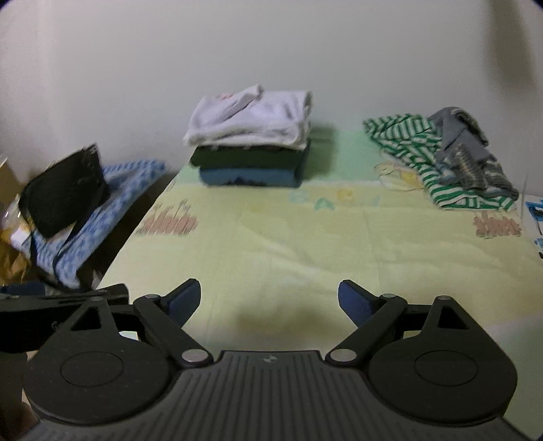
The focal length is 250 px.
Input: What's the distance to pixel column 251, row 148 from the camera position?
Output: Approximately 431 millimetres.
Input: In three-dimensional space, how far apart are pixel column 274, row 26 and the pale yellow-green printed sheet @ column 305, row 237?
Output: 496 millimetres
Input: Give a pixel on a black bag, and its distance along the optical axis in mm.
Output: column 64, row 190, 482 millimetres
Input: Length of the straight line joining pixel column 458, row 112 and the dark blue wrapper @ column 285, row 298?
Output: I can't find the dark blue wrapper in this picture.
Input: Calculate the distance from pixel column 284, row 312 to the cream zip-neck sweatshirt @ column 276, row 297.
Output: This photo doesn't show any cream zip-neck sweatshirt.
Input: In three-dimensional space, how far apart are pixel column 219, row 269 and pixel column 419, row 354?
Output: Approximately 330 millimetres.
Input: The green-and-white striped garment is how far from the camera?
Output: 447 millimetres.
